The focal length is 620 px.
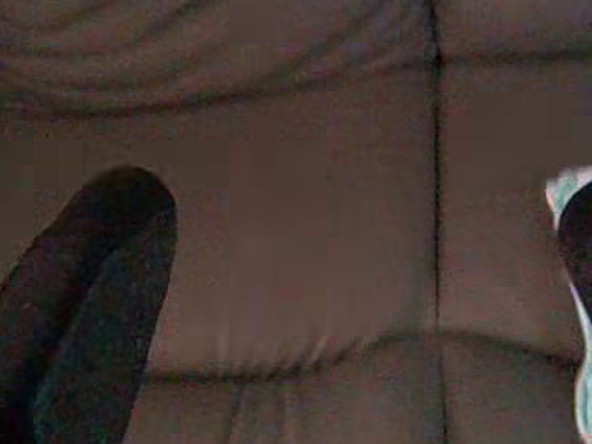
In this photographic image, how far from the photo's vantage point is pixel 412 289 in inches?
18.09

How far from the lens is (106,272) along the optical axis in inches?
2.89

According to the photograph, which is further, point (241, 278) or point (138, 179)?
point (241, 278)

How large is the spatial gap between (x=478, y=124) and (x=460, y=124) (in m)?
0.017

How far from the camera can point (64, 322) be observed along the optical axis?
0.065 m

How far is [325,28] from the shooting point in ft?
1.852

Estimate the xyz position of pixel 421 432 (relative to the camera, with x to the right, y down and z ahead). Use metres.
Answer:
(0.079, 0.132, 0.397)

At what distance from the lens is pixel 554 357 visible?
0.407 meters

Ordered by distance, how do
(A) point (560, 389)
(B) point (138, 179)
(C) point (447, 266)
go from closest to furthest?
(B) point (138, 179)
(A) point (560, 389)
(C) point (447, 266)

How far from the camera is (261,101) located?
0.602 m

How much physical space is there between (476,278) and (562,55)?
0.240 m

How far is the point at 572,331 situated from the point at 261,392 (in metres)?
0.215

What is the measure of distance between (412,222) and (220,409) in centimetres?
19.9

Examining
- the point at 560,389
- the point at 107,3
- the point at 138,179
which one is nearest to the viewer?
the point at 138,179

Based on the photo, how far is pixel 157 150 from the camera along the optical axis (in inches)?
23.34

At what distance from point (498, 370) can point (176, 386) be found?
0.745 ft

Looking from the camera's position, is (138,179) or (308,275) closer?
(138,179)

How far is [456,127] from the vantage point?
539 mm

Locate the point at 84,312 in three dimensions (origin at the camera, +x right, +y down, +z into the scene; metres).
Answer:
(-0.022, 0.009, 0.068)

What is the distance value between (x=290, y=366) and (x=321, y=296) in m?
0.055

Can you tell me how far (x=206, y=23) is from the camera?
1.849 ft

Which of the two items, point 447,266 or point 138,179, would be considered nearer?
point 138,179

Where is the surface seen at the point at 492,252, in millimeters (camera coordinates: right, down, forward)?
(146, 23, 457)
